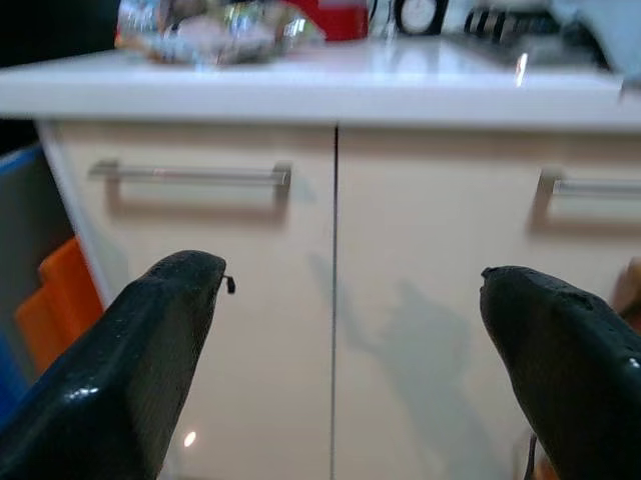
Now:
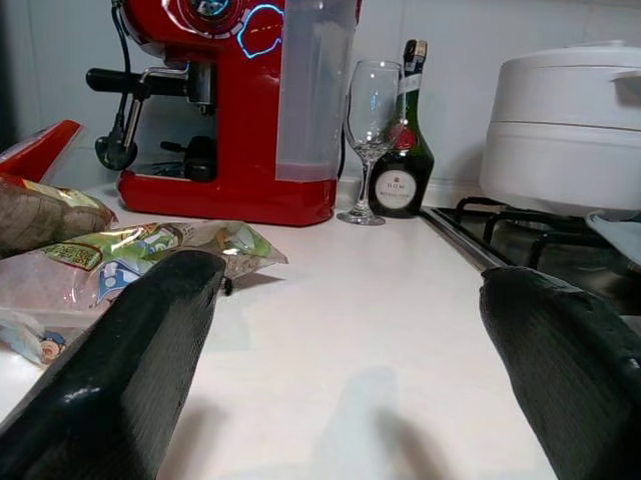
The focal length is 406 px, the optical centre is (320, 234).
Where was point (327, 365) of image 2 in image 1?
[356, 66]
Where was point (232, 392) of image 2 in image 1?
[313, 70]
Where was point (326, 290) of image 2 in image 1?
[358, 55]
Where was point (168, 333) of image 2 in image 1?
on the gripper
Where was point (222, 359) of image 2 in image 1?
[306, 66]
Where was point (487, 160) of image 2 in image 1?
out of view
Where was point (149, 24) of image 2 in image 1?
out of view
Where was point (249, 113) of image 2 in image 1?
out of view
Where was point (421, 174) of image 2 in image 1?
out of view
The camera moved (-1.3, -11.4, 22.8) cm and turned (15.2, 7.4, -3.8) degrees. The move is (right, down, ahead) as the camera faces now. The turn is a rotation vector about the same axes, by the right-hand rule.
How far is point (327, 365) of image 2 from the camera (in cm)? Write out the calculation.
In image 1: (356, 66)
Lens distortion: small
Corrected for the turn = (356, 66) rotated by (-15.2, -7.4, 3.8) degrees = (309, 183)
Disparity in y = 183 - 365 = -182 px
Pixels from centre = 183 - 234 = -51 px
Depth = (focal length × move down - pixels from centre × move ahead) / disparity = (406 × (-11.4) - (-51) × 22.8) / (-182) = (-4628.4 - (-1162.8)) / (-182) = -3465.6 / (-182) = 19.0 cm
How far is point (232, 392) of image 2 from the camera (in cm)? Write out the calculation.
In image 1: (313, 70)
Lens distortion: small
Corrected for the turn = (313, 70) rotated by (-15.2, -7.4, 3.8) degrees = (269, 183)
Disparity in y = 183 - 392 = -209 px
Pixels from centre = 183 - 234 = -51 px
Depth = (focal length × move down - pixels from centre × move ahead) / disparity = (406 × (-11.4) - (-51) × 22.8) / (-209) = (-4628.4 - (-1162.8)) / (-209) = -3465.6 / (-209) = 16.6 cm
